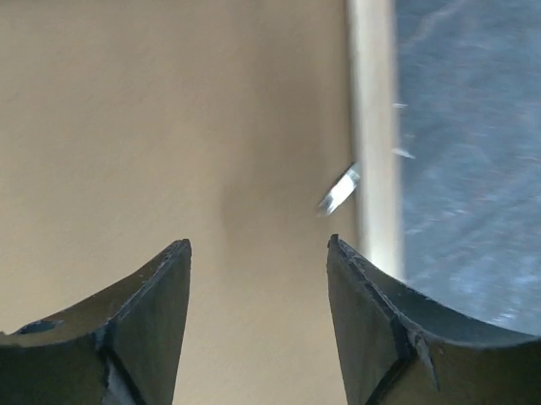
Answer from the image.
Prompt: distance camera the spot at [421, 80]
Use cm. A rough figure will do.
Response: 18 cm

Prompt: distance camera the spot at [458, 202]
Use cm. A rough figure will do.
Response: 20 cm

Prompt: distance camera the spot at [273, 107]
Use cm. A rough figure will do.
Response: 19 cm

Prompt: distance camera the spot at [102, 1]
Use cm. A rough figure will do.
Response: 18 cm

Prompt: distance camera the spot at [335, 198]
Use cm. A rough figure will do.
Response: 19 cm

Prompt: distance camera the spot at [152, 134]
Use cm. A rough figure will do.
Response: 19 cm

